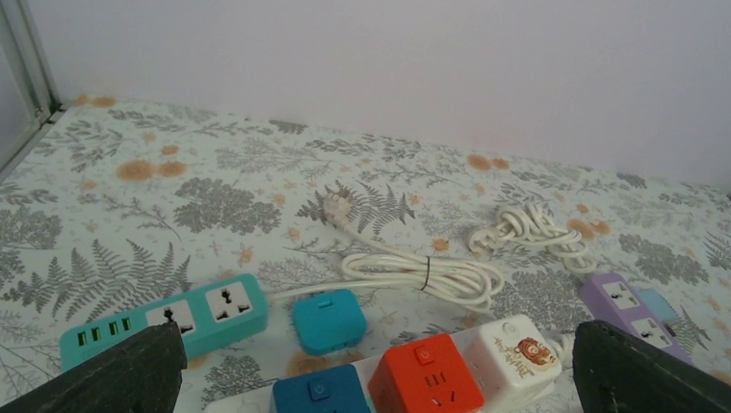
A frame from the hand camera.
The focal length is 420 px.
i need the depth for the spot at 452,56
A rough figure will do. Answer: About 57 centimetres from the camera.
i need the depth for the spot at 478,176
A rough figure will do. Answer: About 65 centimetres from the camera.
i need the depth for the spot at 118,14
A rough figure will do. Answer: About 52 centimetres from the camera.
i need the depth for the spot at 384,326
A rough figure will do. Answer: About 43 centimetres from the camera.
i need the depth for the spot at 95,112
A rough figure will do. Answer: About 57 centimetres from the camera.
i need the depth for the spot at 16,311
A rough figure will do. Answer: About 36 centimetres from the camera.
